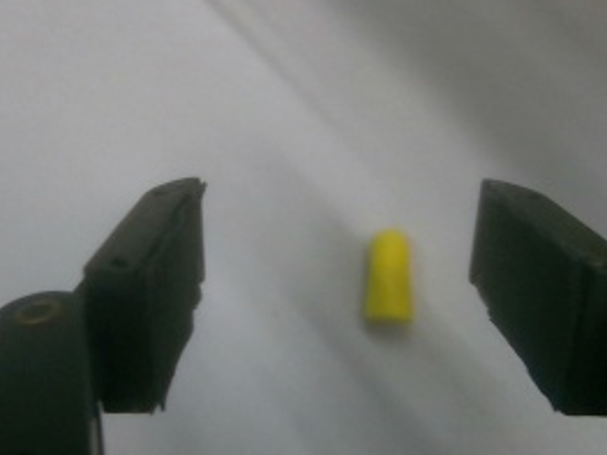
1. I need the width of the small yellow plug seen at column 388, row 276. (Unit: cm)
I'd put it at 1.3 cm.
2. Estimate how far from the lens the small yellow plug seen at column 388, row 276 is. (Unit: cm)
13.9 cm or so.
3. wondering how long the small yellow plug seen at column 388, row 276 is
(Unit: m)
0.027 m.
